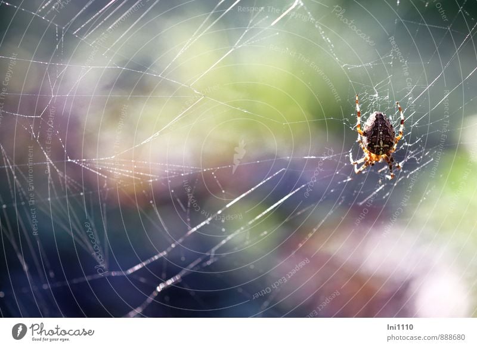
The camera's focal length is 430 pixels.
The range from the camera to the garden cross spider at (377, 140) is 12.8 cm.
